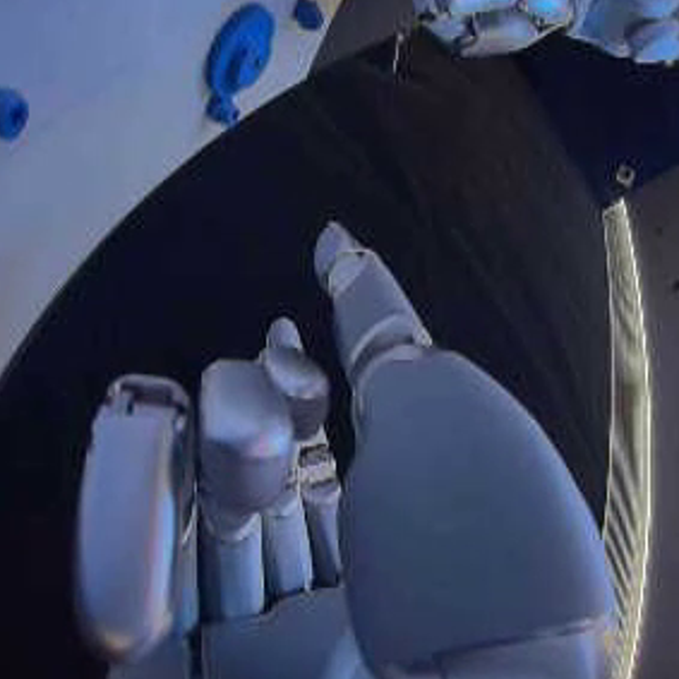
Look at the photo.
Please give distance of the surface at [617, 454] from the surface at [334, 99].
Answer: 161.5 centimeters.
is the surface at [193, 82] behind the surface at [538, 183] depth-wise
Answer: No.
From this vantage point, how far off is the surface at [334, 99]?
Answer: 84.8 centimeters.
